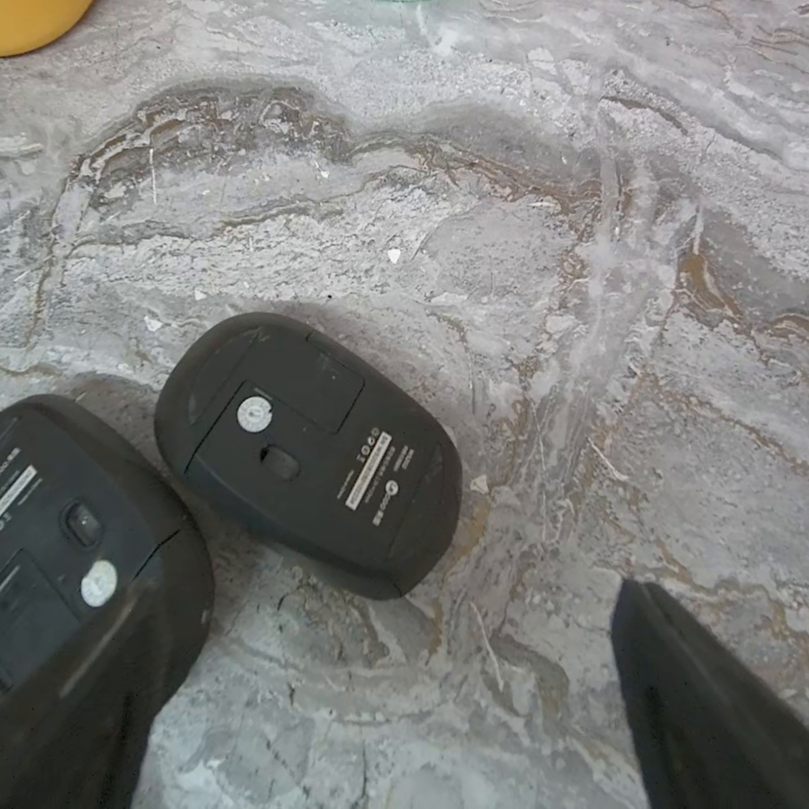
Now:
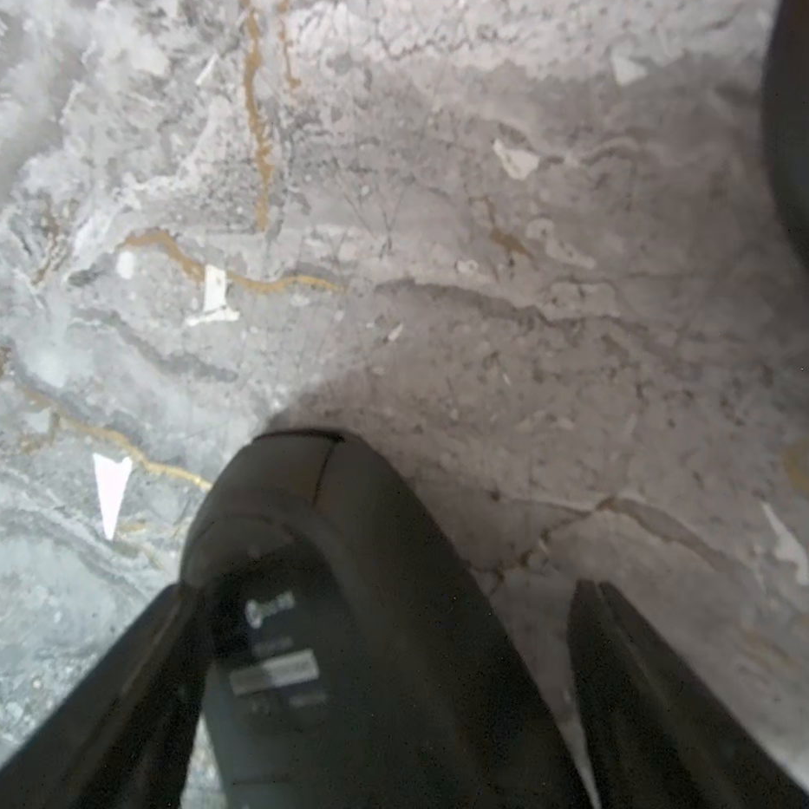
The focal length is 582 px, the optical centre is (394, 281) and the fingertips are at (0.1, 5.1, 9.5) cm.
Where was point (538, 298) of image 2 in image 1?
[151, 380]
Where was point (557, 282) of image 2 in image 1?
[160, 373]
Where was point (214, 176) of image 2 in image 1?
[8, 320]
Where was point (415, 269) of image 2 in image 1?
[98, 366]
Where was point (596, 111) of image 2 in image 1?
[186, 308]
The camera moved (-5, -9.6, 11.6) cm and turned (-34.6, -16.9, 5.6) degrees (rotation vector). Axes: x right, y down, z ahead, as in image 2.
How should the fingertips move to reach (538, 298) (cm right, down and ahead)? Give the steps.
Same point in image 1: (151, 380)
Lens distortion: small
Without the rotation = (151, 380) rotated by (34.6, 16.9, -5.6) degrees = (322, 30)
Parallax in y = 30 - 298 = -268 px
Pixels from centre = 30 - 281 = -251 px
Depth = (focal length · move down - pixels from centre · move ahead) / parallax = (582 · (-9.6) - (-251) · 11.6) / (-268) = (-5587.2 - (-2911.6)) / (-268) = -2675.6 / (-268) = 10.0 cm
Right of the camera = (x - centre x) · depth / focal length = (538 - 394) · 10.0 / 582 = 2.5 cm
Down from the camera = (y - centre y) · depth / focal length = (298 - 281) · 10.0 / 582 = 0.3 cm
Offset = (right, down, depth) - fingertips = (2.5, 0.3, 10.0) - (0.1, 5.1, 9.5) = (2.4, -4.8, 0.5) cm
If I closed now, would that point be between the fingertips? no
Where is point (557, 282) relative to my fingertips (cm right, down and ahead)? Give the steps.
Same point in image 1: (160, 373)
Lens distortion: small
Without the rotation = (160, 373) rotated by (34.6, 16.9, -5.6) degrees = (329, 22)
Parallax in y = 22 - 282 = -260 px
Pixels from centre = 22 - 281 = -259 px
Depth = (focal length · move down - pixels from centre · move ahead) / parallax = (582 · (-9.6) - (-259) · 11.6) / (-260) = (-5587.2 - (-3004.4)) / (-260) = -2582.8 / (-260) = 9.9 cm
Right of the camera = (x - centre x) · depth / focal length = (557 - 394) · 9.9 / 582 = 2.8 cm
Down from the camera = (y - centre y) · depth / focal length = (282 - 281) · 9.9 / 582 = 0.0 cm
Offset = (right, down, depth) - fingertips = (2.8, 0.0, 9.9) - (0.1, 5.1, 9.5) = (2.7, -5.1, 0.4) cm
If I closed now, would that point be between the fingertips? no
